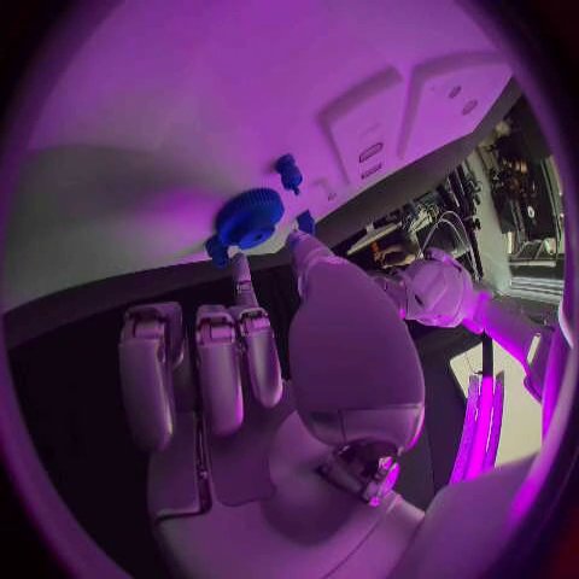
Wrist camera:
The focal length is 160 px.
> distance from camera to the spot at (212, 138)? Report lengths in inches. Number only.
2.2
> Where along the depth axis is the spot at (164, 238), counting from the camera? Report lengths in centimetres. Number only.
9.8
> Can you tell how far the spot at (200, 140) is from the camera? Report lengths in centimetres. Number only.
5.4
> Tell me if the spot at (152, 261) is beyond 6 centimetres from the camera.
Yep.
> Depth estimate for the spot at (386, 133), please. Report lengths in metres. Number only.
0.087
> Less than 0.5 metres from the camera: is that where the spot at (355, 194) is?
Yep.
